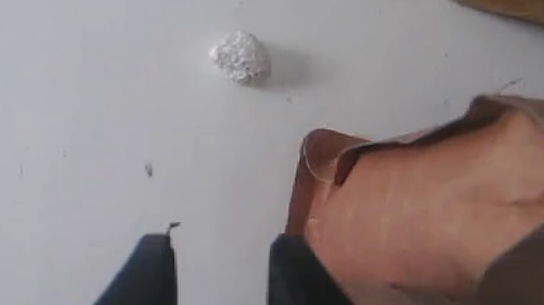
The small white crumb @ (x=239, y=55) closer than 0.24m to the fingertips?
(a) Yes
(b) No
(a)
